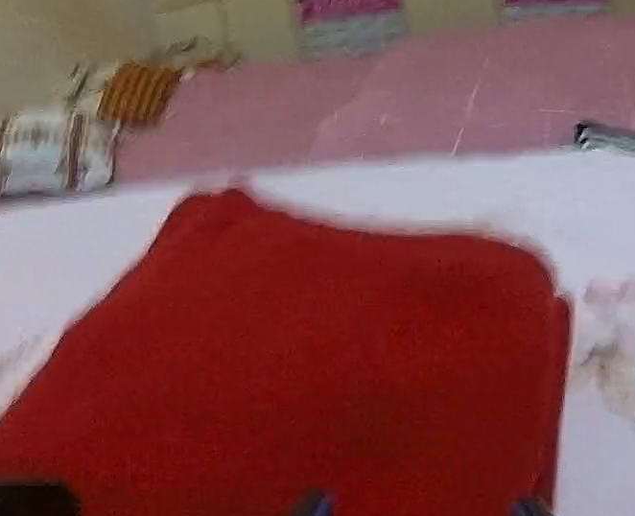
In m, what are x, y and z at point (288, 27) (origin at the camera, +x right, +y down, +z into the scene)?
(-0.133, -0.898, 2.711)

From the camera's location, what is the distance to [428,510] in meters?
0.18

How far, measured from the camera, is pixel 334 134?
135.5cm

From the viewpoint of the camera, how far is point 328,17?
2.66 metres

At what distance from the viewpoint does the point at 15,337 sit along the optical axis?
427 mm

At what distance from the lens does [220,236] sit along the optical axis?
0.33 m

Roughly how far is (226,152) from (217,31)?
4.550 feet

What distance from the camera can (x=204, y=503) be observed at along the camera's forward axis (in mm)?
198

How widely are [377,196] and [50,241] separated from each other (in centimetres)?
26.3

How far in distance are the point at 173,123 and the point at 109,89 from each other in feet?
0.86

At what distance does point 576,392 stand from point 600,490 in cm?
5.3

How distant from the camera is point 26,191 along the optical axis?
1.50 m

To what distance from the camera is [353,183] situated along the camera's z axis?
503 millimetres

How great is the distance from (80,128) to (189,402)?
4.992ft

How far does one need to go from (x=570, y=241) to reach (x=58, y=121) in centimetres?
148.1

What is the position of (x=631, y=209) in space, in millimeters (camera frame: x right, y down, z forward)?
(182, -32, 393)

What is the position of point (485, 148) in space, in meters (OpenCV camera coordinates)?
(0.263, -0.178, 1.118)

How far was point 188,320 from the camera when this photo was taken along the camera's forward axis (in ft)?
0.92
